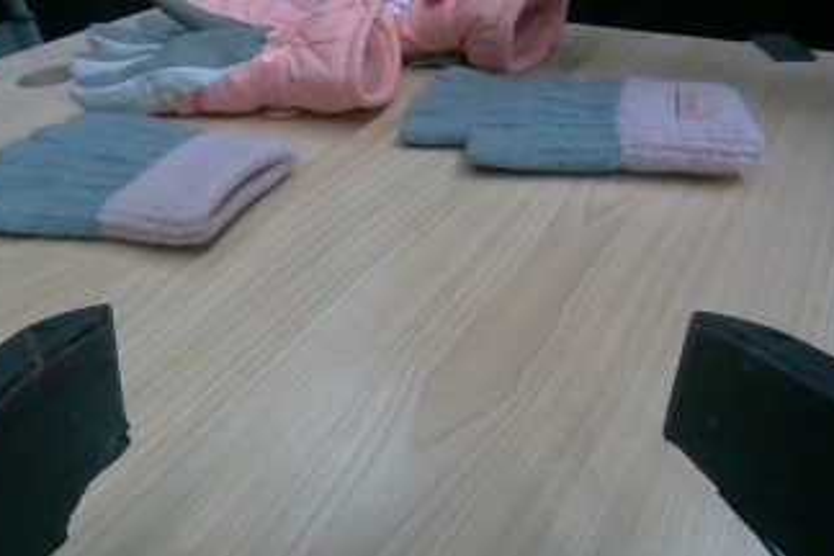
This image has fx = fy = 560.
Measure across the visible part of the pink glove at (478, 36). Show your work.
Physical span ≈ 9.5 cm
Endpoints: (400, 36), (554, 36)
Apparent span = 554 − 400 = 154 px
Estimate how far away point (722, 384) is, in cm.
8.0
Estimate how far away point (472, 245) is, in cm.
21.2
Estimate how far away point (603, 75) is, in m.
0.33
